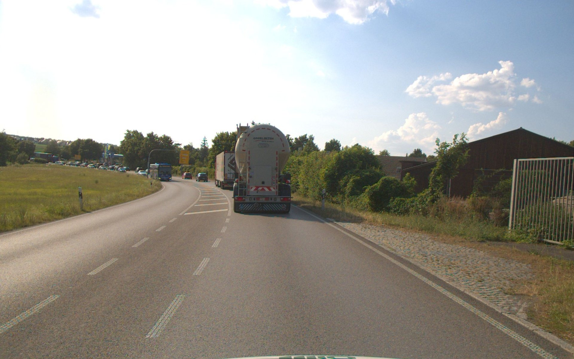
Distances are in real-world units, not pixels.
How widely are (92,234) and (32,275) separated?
5520 millimetres

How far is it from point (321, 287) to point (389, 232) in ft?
27.5

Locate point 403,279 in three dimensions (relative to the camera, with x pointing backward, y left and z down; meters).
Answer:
(-7.61, -1.76, 1.55)

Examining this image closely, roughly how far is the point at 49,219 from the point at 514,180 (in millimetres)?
16001

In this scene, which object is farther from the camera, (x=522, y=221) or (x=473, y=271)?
(x=522, y=221)

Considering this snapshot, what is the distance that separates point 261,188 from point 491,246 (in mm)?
10477

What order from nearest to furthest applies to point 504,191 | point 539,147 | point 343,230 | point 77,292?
1. point 77,292
2. point 343,230
3. point 504,191
4. point 539,147

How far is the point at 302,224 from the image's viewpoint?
16.5 meters

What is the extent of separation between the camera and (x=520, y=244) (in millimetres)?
13526

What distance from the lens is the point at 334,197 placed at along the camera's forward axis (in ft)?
97.0

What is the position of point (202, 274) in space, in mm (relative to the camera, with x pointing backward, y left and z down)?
(-7620, 1411, 1472)

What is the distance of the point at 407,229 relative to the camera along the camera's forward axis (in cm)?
1606

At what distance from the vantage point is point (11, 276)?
7.50 metres

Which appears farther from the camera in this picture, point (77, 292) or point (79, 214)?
point (79, 214)

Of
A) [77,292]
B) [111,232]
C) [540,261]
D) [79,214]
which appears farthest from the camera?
[79,214]

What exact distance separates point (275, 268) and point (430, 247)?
5.00 metres

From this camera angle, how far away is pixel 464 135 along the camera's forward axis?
19.1 metres

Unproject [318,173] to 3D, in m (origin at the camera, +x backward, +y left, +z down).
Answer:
(-32.07, -1.81, -0.17)

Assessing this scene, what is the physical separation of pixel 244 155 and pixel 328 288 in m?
14.7

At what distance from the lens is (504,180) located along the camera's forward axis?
17697mm

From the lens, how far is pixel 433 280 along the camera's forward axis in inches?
296

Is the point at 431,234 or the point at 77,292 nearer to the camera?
the point at 77,292

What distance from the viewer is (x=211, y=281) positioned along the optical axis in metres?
7.15
